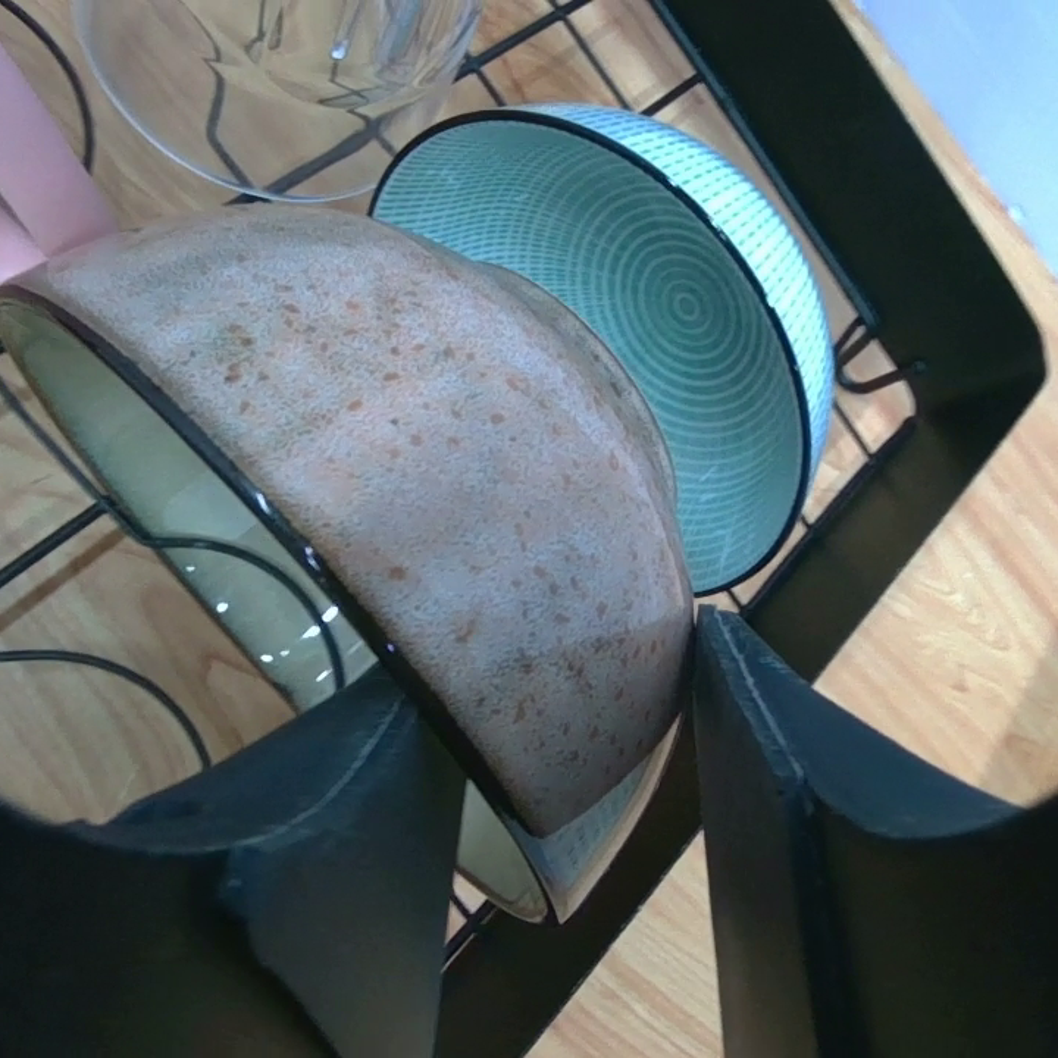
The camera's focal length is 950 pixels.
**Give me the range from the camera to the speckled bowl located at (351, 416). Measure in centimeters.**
I'd estimate 10.6 cm.

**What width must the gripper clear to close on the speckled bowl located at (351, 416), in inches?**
3.7 in or so.

